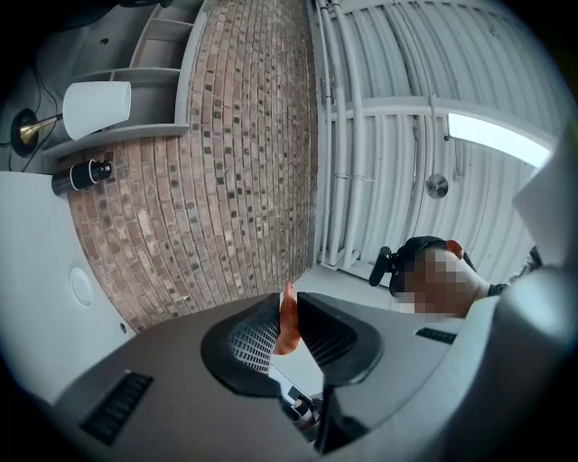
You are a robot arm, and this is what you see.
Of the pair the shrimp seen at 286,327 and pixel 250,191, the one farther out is pixel 250,191.
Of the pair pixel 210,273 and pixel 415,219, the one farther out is pixel 415,219.
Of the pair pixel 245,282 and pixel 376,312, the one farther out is pixel 245,282.
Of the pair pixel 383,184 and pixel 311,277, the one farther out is pixel 311,277.
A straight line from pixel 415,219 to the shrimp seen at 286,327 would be 1684 mm long.
